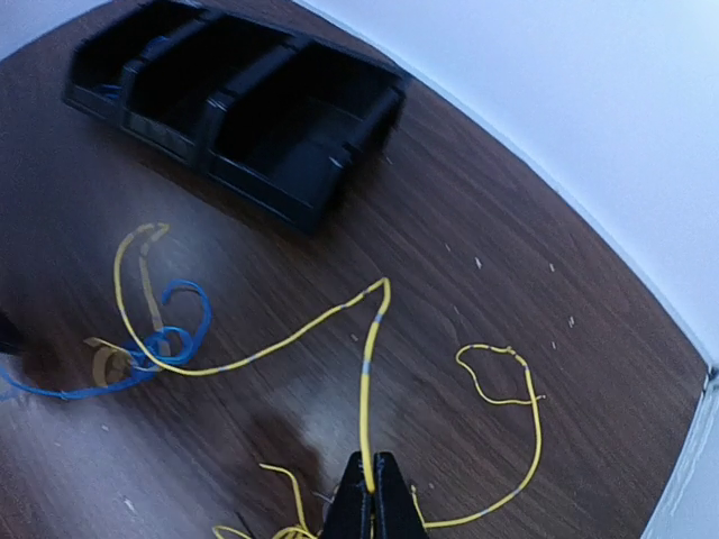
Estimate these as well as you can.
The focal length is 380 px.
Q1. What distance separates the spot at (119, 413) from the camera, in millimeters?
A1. Depth: 234 millimeters.

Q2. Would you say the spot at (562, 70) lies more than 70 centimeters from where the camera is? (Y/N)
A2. N.

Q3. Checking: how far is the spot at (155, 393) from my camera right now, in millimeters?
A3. Its depth is about 247 millimeters.

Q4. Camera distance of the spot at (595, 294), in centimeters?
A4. It's about 35.3 centimeters away.

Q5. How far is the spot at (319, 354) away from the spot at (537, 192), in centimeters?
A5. Somewhere around 29.9 centimeters.

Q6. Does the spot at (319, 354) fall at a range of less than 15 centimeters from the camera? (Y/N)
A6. N.

